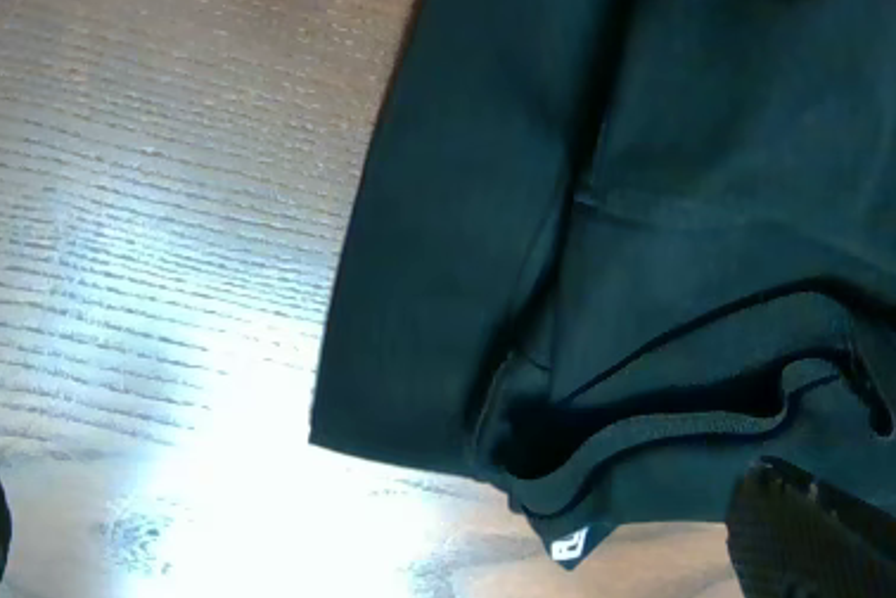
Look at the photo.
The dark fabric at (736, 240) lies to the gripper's right.
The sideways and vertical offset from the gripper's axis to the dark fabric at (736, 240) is 4.8 in to the right and 1.7 in down.
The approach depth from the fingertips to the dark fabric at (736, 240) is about 6.2 in.
